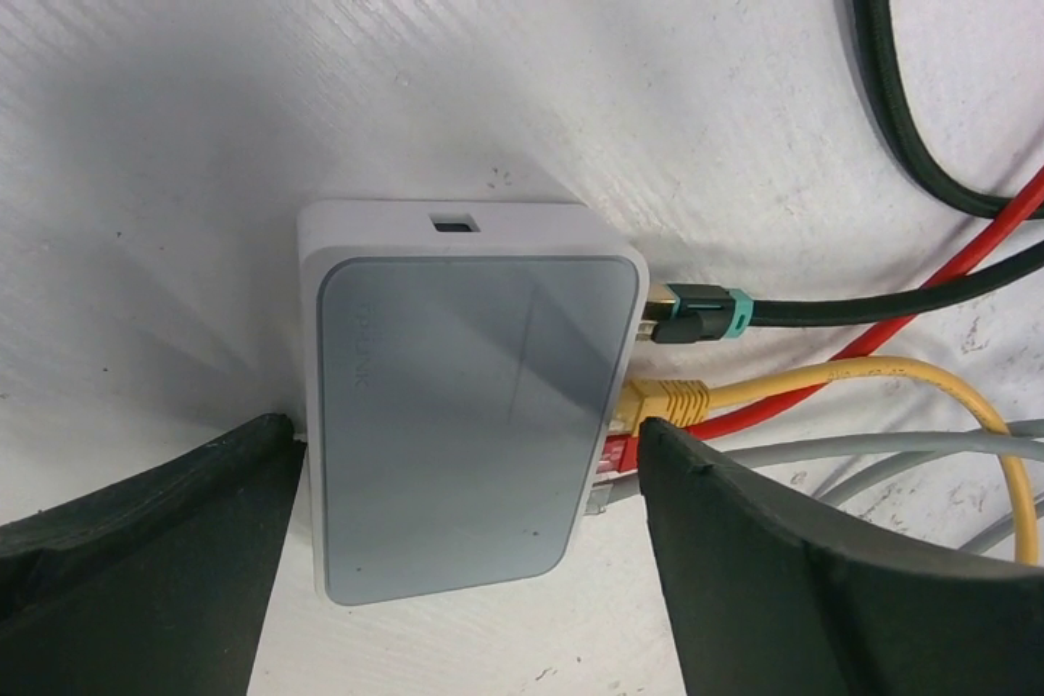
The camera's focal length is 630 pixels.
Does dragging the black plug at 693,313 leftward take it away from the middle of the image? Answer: No.
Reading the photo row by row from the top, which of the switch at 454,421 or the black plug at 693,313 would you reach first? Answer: The black plug.
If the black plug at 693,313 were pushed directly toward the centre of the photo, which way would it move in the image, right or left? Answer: Left.
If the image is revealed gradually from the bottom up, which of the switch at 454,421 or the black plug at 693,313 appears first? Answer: The switch.
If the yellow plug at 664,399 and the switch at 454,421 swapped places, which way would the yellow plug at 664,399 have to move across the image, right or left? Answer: Left.
